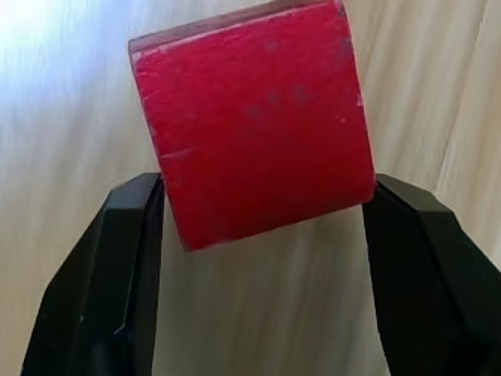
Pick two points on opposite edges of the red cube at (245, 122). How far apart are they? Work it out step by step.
Physical span ≈ 4.0 cm
Endpoints: (154, 147), (361, 92)
Span in pixels = √((361 - 154)² + (147 - 92)²) = 214 px
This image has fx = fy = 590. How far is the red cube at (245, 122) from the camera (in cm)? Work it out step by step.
Depth = focal length · physical span / span in pixels = 590 · 4.0 / 214 = 11.0 cm
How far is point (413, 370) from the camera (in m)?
0.10
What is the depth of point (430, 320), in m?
0.09
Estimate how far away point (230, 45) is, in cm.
10.7
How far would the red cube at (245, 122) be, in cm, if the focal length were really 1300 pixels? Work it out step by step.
Depth = focal length · physical span / span in pixels = 1300 · 4.0 / 214 = 24.3 cm
